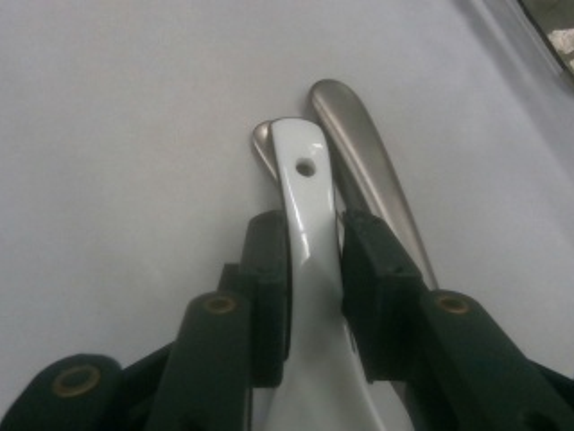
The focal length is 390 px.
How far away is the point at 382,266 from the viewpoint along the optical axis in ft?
0.239

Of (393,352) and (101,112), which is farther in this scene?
(101,112)

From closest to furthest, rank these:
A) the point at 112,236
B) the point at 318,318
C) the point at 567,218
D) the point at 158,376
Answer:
the point at 158,376, the point at 318,318, the point at 112,236, the point at 567,218

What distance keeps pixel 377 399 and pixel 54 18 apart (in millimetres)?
147

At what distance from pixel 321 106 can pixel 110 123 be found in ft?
0.218

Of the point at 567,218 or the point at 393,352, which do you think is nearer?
the point at 393,352

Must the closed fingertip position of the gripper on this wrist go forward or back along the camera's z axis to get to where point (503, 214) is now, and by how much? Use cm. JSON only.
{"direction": "forward", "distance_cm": 2.1}

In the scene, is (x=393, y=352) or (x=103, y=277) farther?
(x=103, y=277)

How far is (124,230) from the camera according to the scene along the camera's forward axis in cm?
11.1

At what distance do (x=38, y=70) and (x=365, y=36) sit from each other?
0.109m

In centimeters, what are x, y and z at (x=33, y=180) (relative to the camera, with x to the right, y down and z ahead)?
(-7.3, -1.0, 11.0)

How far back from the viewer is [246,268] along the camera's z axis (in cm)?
7.4

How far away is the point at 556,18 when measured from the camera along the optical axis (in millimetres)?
146

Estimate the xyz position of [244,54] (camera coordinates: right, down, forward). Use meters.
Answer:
(-0.014, -0.054, 0.131)

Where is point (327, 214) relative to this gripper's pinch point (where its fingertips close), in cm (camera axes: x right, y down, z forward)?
(0.3, -0.9, -1.8)

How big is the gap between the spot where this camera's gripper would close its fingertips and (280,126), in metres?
0.036

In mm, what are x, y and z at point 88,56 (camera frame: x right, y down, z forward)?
(-63, -50, 121)

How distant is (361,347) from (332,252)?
0.023m

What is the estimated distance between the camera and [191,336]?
0.059 m

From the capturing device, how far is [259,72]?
13.0 centimetres

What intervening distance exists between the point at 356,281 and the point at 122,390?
0.048 meters

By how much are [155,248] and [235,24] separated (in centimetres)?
8.1

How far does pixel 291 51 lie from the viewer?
0.440 feet

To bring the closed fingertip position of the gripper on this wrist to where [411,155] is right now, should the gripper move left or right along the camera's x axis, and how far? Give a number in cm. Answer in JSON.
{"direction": "right", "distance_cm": 3.6}

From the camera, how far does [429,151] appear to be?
134 millimetres

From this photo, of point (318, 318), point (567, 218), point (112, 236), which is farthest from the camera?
point (567, 218)

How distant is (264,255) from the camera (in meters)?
0.078
